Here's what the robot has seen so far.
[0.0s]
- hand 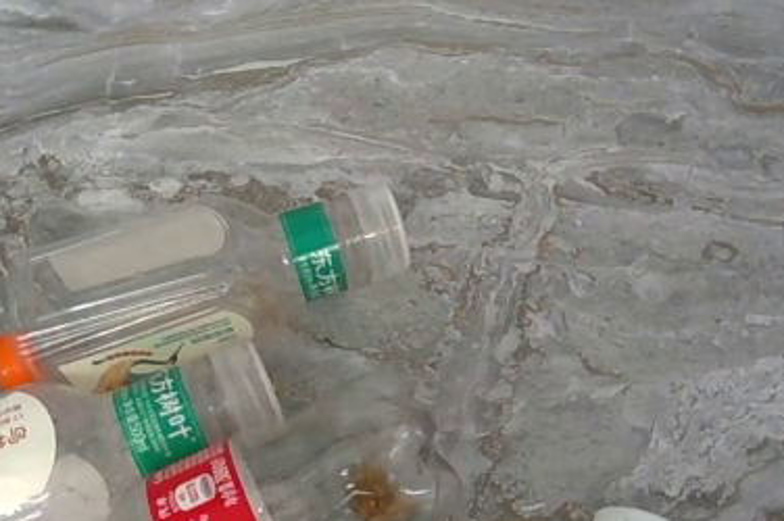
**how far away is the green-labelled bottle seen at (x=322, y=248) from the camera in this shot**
12.9 inches

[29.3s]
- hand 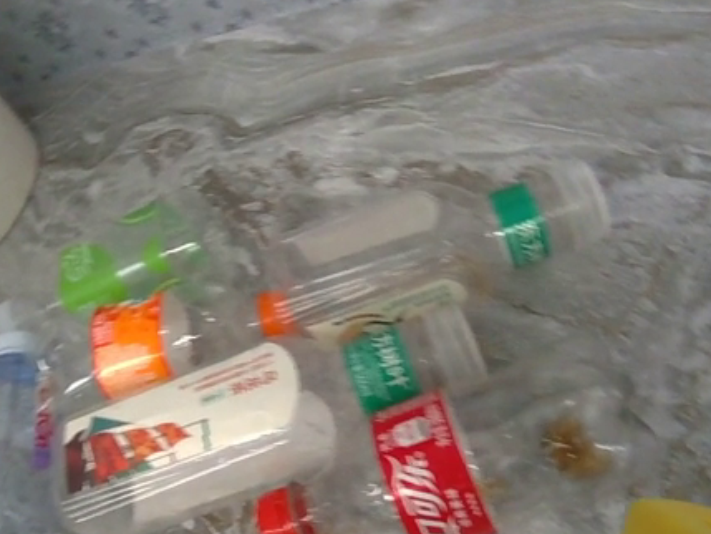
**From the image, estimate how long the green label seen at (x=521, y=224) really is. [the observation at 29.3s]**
1.5 inches

